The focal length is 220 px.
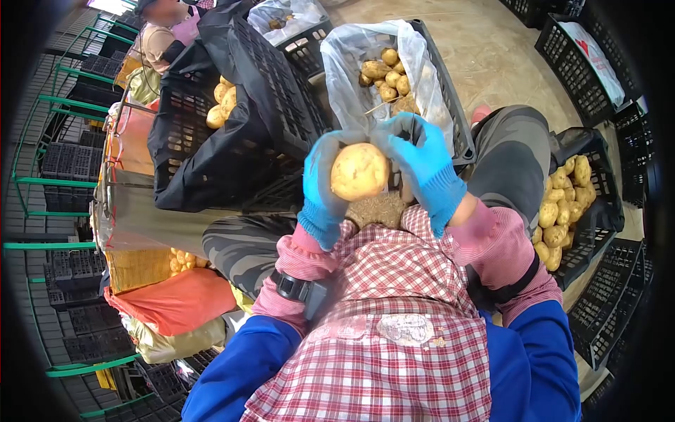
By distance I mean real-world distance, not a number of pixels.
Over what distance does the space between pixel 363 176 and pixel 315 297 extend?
0.620 ft

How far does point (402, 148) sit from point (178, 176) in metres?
0.382

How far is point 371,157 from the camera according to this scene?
23.6 centimetres

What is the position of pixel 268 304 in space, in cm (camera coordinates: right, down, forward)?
(-10.0, 15.6, 31.4)

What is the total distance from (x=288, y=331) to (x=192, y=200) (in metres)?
0.339

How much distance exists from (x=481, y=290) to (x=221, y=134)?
1.542ft

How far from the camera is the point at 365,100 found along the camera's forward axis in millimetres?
786

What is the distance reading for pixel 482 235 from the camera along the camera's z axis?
0.694ft

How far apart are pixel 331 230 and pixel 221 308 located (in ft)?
3.001

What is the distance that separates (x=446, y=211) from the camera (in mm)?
222

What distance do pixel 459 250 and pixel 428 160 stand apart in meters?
0.136

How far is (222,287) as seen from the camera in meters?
0.894

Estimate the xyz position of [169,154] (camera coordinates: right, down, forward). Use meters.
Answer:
(-0.419, -0.139, 0.436)

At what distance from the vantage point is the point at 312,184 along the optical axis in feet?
0.924

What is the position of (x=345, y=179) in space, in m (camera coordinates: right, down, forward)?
(0.017, -0.032, 0.247)

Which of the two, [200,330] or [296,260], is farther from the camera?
[200,330]

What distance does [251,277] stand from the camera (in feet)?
1.437

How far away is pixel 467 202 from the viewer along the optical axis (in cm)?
22.7

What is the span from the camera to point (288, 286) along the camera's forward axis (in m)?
0.315
